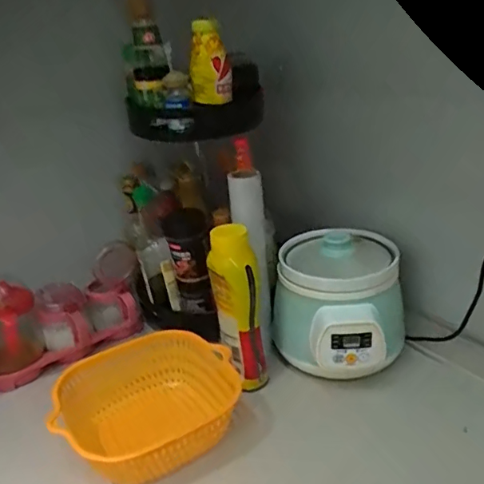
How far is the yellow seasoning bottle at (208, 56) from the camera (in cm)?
76.0
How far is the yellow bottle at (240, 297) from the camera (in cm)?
76.9
